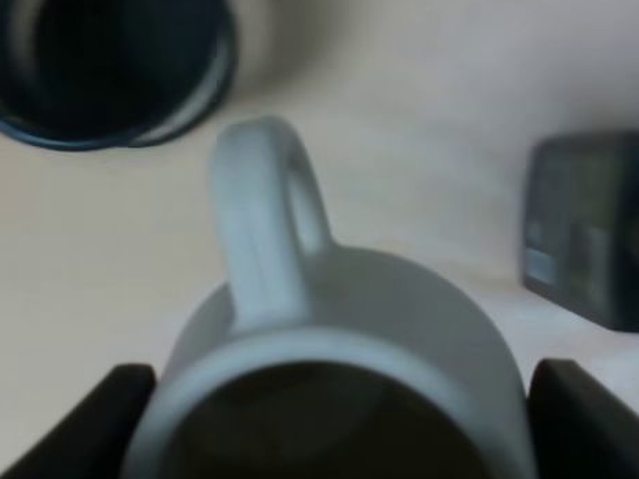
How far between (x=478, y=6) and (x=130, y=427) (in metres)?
0.284

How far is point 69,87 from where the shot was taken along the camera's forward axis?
30.2 cm

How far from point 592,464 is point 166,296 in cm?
27.4

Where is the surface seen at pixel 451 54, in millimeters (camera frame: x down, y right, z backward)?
(-77, 55, -346)

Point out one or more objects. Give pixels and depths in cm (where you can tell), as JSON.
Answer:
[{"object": "pen holder", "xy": [77, 13], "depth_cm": 32.0}, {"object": "cup", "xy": [334, 323]}]

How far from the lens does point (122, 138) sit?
255mm

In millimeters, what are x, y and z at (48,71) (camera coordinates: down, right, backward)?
(-60, -97, -298)

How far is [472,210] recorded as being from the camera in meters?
0.353

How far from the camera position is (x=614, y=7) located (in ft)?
1.136

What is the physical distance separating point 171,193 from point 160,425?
0.849 ft

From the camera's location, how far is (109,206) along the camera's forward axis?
0.348 m

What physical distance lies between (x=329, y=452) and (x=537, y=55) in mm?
255

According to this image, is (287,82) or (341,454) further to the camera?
(287,82)

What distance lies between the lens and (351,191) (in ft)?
1.150

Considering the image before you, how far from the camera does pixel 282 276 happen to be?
3.64 inches

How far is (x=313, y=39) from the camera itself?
34.4 cm

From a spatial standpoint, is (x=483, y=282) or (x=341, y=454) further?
(x=483, y=282)

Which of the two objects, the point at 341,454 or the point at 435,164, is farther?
the point at 435,164
